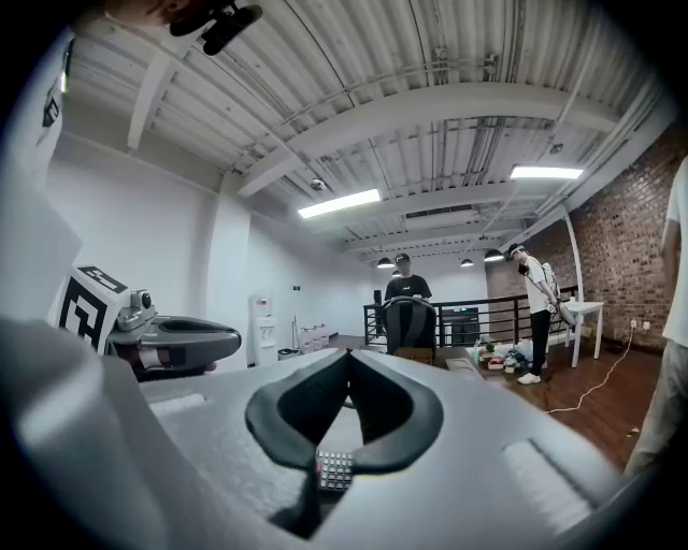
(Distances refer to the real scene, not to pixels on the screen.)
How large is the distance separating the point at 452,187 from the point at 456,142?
1.028 metres

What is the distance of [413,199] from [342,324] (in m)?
3.764

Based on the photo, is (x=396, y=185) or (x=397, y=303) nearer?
(x=397, y=303)

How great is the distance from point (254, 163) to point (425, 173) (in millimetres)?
2471

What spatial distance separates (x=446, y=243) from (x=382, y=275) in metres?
2.270

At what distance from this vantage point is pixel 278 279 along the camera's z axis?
9.485 ft

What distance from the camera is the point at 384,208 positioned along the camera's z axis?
2892 millimetres

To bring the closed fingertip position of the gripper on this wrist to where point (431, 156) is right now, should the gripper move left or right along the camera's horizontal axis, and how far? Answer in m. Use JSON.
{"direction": "right", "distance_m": 1.145}

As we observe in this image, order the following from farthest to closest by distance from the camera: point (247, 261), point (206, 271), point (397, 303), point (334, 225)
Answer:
point (334, 225) → point (247, 261) → point (206, 271) → point (397, 303)

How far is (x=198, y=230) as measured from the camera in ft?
5.377

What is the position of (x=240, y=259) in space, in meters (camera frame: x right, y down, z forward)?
(-1.470, -0.184, 2.009)

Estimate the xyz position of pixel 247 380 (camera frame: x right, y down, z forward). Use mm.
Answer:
(-47, 51, 61)

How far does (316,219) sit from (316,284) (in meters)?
1.499

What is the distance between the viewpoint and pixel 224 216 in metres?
1.785

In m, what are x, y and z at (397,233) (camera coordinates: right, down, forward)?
(1.397, -1.088, 4.344)

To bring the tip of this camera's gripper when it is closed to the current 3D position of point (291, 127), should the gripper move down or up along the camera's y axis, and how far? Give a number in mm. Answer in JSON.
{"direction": "up", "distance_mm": 1634}

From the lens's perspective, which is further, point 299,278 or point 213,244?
point 299,278

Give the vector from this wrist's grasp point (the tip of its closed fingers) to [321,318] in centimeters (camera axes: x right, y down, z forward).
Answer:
(-61.0, 108.3, 381.3)

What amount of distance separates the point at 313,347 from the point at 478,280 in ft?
16.226

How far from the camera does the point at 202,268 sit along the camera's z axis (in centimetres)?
168.0

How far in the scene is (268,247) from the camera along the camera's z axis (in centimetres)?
270.1

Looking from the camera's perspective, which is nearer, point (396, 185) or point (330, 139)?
point (330, 139)

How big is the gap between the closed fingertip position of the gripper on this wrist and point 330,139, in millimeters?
1749

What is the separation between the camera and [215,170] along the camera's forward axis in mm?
1691

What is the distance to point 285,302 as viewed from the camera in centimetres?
299.1

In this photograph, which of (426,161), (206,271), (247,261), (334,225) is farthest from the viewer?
(334,225)

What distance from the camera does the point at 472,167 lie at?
1817 mm
